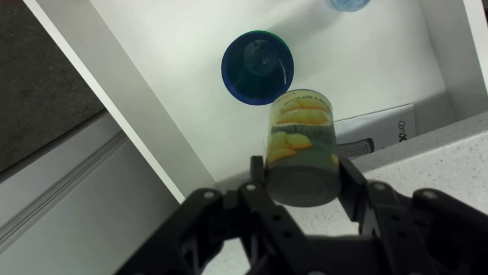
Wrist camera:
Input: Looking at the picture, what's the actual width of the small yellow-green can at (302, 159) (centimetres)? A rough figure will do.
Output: 4 cm.
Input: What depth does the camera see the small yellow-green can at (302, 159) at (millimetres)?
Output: 144 mm.
